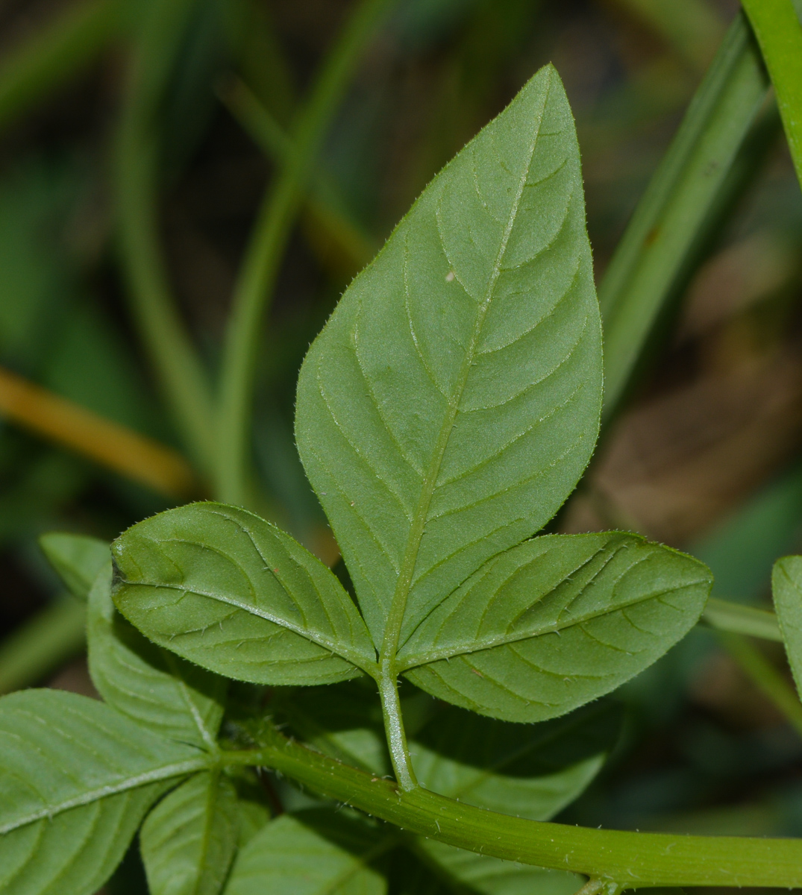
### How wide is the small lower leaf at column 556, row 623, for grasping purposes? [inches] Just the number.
0.3

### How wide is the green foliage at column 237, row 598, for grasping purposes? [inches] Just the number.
0.3

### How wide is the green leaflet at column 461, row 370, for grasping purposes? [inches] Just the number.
0.6

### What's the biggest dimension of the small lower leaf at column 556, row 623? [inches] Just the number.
0.6

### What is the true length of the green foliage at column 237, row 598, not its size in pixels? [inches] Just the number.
0.6

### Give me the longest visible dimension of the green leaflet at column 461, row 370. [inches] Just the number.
1.2

